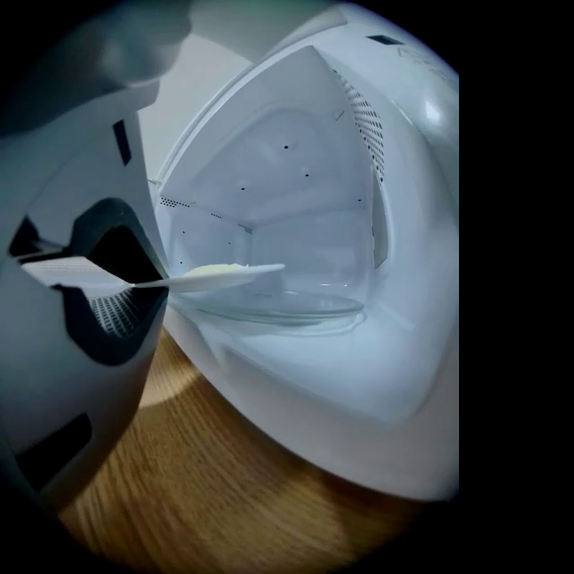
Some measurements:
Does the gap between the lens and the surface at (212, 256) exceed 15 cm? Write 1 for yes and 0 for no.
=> 1
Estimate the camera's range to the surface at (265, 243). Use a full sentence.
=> The surface at (265, 243) is at a depth of 35.3 cm.
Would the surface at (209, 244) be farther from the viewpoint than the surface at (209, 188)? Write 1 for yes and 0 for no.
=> 1
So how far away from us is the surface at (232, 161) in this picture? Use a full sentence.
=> The picture puts the surface at (232, 161) at a depth of 15.3 cm.
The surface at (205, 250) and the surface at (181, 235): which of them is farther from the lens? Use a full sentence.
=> Given the surface at (205, 250) and the surface at (181, 235), the farther one from the lens is the surface at (205, 250).
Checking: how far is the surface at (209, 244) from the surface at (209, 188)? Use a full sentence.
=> Between the surface at (209, 244) and the surface at (209, 188), the distance is 12.4 cm.
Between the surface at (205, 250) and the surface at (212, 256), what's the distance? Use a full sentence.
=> Measured point to point, the surface at (205, 250) and the surface at (212, 256) are 2.4 cm apart.
